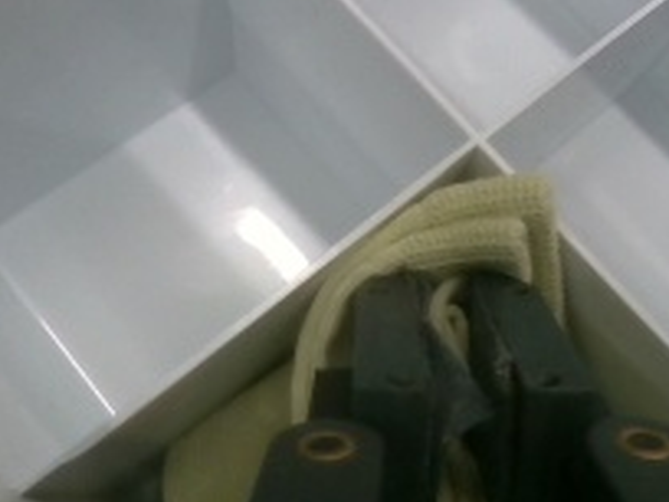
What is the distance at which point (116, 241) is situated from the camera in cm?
15.2

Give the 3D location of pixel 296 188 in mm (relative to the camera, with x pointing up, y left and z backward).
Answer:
(14, 8, -159)

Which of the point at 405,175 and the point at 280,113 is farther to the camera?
the point at 280,113

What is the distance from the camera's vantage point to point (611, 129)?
17.1 centimetres

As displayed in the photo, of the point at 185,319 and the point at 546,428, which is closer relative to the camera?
the point at 546,428

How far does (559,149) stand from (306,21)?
0.074m

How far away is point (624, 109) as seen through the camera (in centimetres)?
17.2

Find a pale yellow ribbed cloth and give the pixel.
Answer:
(454,241)

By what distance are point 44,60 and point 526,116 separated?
3.14 inches

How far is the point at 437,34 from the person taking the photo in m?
0.177

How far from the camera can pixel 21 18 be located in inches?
4.44

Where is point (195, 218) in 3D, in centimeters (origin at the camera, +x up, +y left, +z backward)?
(0.7, 2.9, -15.5)

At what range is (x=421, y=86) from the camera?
0.105 meters

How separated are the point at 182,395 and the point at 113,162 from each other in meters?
0.070

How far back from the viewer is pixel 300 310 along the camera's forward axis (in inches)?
3.75

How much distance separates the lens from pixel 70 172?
0.154 m

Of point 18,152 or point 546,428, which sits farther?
point 18,152

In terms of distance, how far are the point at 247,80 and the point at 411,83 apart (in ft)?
0.211
